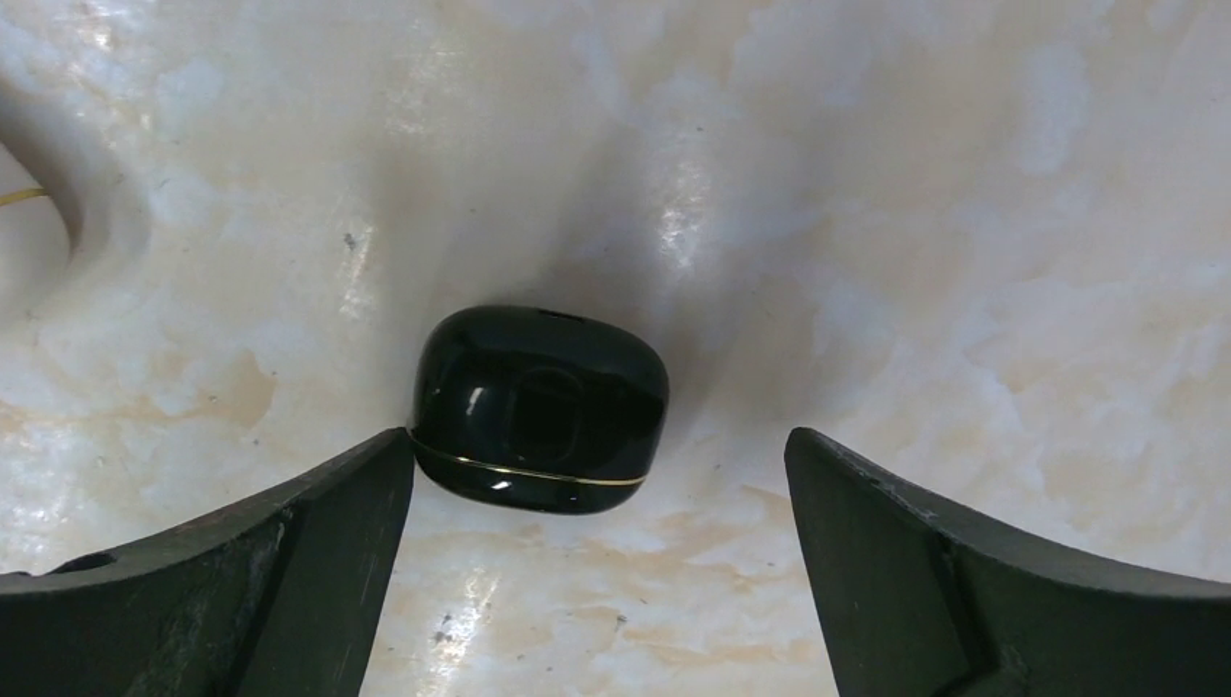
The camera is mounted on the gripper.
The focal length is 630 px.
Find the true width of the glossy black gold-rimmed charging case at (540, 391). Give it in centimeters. roughly 5.0 centimeters
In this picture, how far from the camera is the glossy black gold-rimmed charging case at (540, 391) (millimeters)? roughly 123 millimeters
